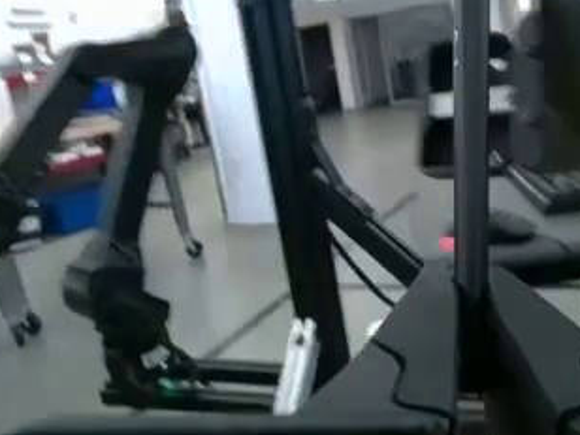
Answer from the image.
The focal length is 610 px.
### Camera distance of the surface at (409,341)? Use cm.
approximately 7.4 cm

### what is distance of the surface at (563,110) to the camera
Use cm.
approximately 16.0 cm

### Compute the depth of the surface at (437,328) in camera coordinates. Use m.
approximately 0.077 m

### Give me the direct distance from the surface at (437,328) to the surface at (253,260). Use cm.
approximately 389.4 cm

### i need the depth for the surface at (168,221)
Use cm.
approximately 526.0 cm

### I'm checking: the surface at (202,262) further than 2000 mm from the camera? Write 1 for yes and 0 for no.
1

